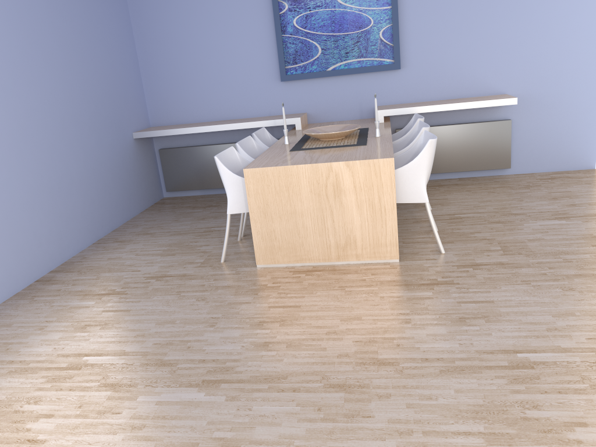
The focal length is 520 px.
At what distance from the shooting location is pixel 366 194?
340cm

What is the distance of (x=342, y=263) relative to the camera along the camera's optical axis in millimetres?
3580

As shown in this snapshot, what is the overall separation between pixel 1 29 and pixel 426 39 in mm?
3768

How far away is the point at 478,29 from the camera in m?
5.11

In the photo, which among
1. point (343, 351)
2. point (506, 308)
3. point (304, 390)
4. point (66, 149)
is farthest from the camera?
point (66, 149)

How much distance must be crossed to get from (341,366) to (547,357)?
2.98 ft

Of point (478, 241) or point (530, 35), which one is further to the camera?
point (530, 35)

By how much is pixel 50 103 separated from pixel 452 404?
12.4ft

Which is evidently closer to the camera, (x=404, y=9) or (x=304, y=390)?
(x=304, y=390)

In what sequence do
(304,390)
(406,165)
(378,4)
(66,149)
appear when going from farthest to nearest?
(378,4) → (66,149) → (406,165) → (304,390)

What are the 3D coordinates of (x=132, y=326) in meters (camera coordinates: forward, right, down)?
(3.01, -0.96, 0.60)

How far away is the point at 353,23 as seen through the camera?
5204 millimetres

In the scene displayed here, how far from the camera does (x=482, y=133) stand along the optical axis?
533 centimetres

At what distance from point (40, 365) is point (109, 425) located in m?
0.78

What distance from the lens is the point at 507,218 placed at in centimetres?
414

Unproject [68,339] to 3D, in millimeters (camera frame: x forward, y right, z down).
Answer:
(2941, -1308, 658)

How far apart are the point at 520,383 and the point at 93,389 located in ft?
6.24

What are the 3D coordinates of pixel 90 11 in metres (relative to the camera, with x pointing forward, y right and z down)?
(4.84, -1.95, -1.99)

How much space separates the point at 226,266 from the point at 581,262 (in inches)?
92.5

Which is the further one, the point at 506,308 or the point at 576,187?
the point at 576,187

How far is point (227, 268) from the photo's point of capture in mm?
3731

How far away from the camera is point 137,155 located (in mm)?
5599

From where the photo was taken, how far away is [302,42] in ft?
17.5
